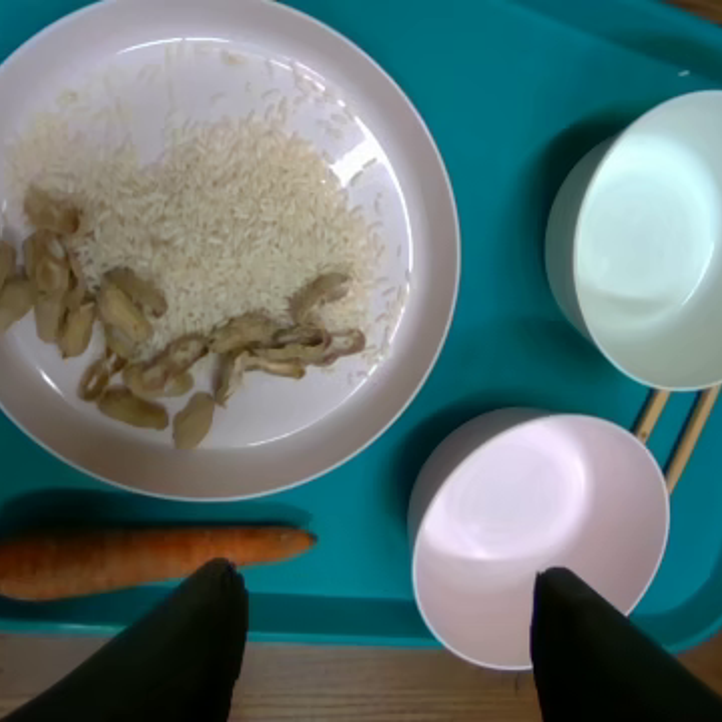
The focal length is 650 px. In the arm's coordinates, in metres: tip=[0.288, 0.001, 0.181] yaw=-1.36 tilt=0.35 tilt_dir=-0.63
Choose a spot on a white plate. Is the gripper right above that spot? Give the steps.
White plate: at (249, 53)
Where the gripper would land: (273, 353)
Offset right in the picture: about -0.005 m
Offset up in the picture: about 0.111 m
Picture right, in the arm's axes = (cos(yaw), sin(yaw)) = (cos(-1.36), sin(-1.36)) = (0.209, -0.978)
Picture up, in the arm's axes = (-sin(yaw), cos(yaw)) = (0.978, 0.209)
Move = offset right * picture right + offset up * picture up = -0.005 * (0.209, -0.978) + 0.111 * (0.978, 0.209) = (0.108, 0.028) m
Target = tip + move = (0.288, 0.001) + (0.108, 0.028) = (0.396, 0.029) m
Length of the move = sqrt(0.108^2 + 0.028^2) = 0.112 m
Lined up (within 0.02 m)? 0.112 >= 0.02, so no
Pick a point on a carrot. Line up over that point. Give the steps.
Carrot: at (43, 564)
Where the gripper would land: (273, 353)
Offset right in the picture: about -0.090 m
Offset up in the picture: about -0.077 m
Picture right, in the arm's axes = (cos(yaw), sin(yaw)) = (cos(-1.36), sin(-1.36)) = (0.209, -0.978)
Picture up, in the arm's axes = (-sin(yaw), cos(yaw)) = (0.978, 0.209)
Move = offset right * picture right + offset up * picture up = -0.090 * (0.209, -0.978) + (-0.077) * (0.978, 0.209) = (-0.094, 0.072) m
Target = tip + move = (0.288, 0.001) + (-0.094, 0.072) = (0.194, 0.073) m
Length of the move = sqrt((-0.094)^2 + 0.072^2) = 0.118 m
Lined up to begin with (within 0.02 m)? 0.118 >= 0.02, so no
